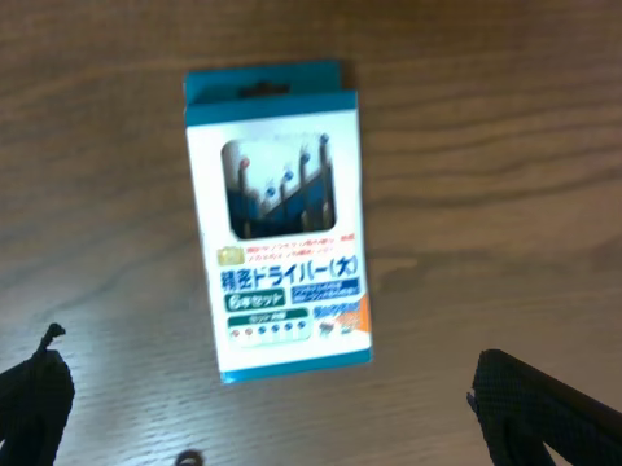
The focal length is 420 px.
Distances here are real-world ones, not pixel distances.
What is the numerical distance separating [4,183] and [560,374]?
1.053 ft

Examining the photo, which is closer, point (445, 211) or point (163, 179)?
point (163, 179)

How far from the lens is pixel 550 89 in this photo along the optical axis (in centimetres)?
23.0

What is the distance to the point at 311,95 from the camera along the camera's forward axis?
18.5cm

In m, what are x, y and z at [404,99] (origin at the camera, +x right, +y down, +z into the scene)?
(0.046, -0.067, 0.215)

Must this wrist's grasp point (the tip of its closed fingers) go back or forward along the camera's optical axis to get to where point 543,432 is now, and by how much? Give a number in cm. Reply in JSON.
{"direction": "back", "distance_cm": 1.8}

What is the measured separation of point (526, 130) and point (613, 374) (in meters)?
0.161

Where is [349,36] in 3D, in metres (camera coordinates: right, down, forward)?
(0.018, -0.095, 0.204)

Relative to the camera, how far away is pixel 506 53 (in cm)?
22.2

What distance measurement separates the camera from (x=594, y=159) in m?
0.243

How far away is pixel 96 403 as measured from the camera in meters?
0.210

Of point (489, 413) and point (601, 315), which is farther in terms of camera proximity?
point (601, 315)

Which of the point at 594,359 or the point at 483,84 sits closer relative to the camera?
the point at 483,84

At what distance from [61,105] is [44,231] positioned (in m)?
0.060

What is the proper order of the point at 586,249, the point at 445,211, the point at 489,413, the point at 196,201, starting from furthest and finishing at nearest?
the point at 586,249 → the point at 445,211 → the point at 196,201 → the point at 489,413

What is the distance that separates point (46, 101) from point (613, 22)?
0.932ft

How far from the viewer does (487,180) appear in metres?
0.232

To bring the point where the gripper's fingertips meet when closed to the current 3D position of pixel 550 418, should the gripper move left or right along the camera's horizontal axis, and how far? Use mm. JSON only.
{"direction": "right", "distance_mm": 50}

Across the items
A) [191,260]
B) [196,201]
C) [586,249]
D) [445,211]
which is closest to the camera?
[196,201]

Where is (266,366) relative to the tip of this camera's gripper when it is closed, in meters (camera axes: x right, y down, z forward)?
(-0.012, 0.031, 0.108)

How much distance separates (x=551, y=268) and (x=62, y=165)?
264 millimetres

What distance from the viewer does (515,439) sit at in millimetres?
85

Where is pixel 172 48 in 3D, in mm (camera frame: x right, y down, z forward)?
(-64, -86, 188)

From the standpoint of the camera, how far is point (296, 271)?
196mm

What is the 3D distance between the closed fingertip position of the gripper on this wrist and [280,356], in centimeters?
11.1

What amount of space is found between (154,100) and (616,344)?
295mm

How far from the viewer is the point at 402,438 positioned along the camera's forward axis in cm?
25.1
